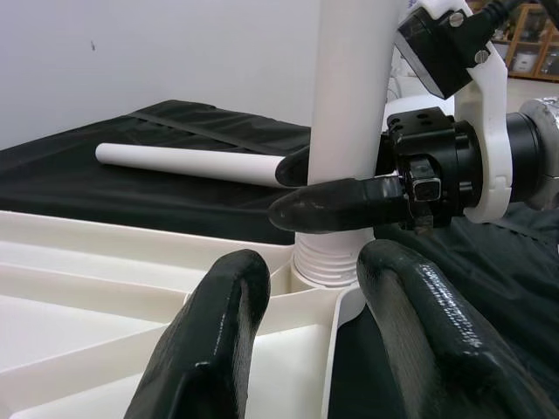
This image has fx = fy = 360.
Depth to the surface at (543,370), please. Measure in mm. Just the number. 190
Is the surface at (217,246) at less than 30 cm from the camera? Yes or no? yes
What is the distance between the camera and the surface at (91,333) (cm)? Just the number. 19.0
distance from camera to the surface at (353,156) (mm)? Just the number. 175
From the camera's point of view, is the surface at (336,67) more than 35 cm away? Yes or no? no
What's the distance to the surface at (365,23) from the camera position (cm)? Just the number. 14.8
